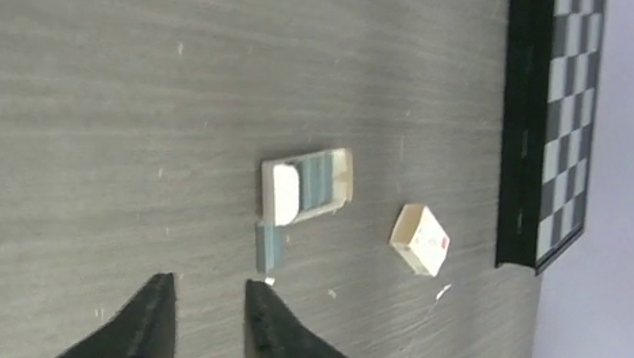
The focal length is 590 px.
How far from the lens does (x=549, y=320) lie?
0.77 meters

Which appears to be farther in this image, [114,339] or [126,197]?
[126,197]

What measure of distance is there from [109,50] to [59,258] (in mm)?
80

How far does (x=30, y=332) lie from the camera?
7.71 inches

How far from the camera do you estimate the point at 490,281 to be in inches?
23.27

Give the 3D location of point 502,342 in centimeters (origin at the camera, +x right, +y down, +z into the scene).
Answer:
(19.1, 17.3, 64.4)

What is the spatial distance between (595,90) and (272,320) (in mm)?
631

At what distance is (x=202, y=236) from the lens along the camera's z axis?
0.870 ft

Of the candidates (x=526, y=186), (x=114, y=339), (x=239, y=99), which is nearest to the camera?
(x=114, y=339)

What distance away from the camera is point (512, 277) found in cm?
64.6

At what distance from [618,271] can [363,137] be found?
19.34 inches

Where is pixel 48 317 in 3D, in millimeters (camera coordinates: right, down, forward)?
(-99, 51, 201)

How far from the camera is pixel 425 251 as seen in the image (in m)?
0.42

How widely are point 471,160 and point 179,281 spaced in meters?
0.33

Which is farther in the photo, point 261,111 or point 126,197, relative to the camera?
point 261,111

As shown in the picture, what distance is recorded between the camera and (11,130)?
0.606 feet

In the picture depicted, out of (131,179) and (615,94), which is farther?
(615,94)

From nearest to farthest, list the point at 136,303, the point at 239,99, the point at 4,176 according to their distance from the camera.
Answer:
the point at 136,303
the point at 4,176
the point at 239,99

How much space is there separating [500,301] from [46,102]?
532 millimetres

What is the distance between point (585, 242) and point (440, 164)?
1.195 feet

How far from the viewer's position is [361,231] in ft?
1.25

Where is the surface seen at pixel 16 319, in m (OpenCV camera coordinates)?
(-0.106, 0.050, 0.191)

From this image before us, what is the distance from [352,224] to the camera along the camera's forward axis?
372 millimetres
